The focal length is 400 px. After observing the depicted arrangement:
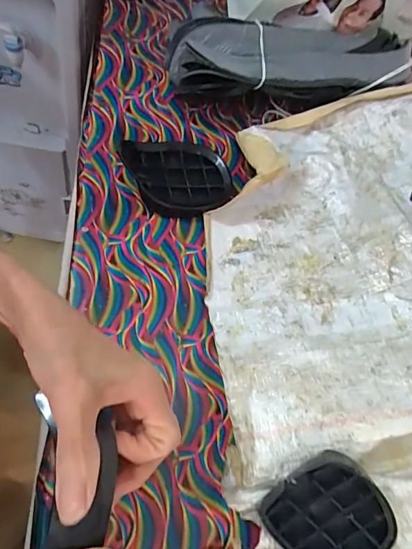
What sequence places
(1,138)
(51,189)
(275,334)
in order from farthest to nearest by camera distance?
(51,189) > (1,138) > (275,334)

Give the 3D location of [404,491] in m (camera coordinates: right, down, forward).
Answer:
(0.163, 0.179, 0.341)

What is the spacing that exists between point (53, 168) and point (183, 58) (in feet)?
1.437

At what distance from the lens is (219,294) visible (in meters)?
0.415

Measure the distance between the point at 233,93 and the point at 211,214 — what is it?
0.524 ft

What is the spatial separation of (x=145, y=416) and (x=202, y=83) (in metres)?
0.386

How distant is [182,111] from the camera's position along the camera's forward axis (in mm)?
504

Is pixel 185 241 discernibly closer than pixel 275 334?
No

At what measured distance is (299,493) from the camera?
31.9cm

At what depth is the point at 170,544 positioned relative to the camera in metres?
0.318

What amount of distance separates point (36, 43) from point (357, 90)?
0.467m

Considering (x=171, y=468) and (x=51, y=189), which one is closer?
(x=171, y=468)

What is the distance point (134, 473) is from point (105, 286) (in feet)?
0.623

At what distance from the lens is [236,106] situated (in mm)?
547

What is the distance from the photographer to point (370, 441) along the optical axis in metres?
0.335

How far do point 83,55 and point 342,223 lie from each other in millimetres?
480

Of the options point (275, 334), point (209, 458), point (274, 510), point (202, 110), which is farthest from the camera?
point (202, 110)

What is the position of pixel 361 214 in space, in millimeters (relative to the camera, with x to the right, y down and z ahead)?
(173, -67, 472)

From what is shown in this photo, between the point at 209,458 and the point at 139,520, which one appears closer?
the point at 139,520

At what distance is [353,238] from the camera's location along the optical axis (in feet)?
1.512

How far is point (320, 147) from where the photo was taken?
52.5cm

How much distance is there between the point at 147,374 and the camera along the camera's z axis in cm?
24.4

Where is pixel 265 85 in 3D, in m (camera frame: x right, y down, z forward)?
(0.070, -0.223, 0.494)
